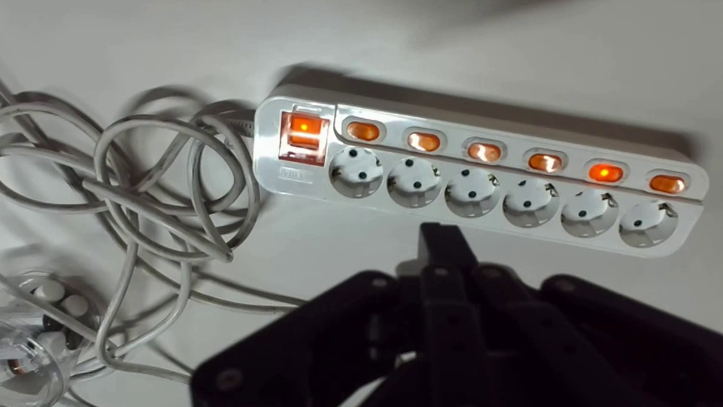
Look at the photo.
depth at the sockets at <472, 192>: 13 inches.
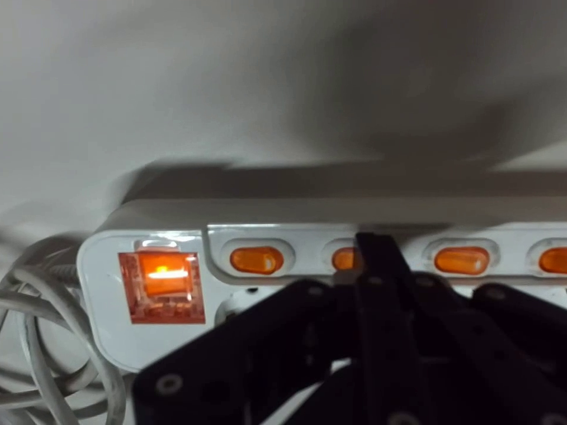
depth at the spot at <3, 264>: 9 inches.
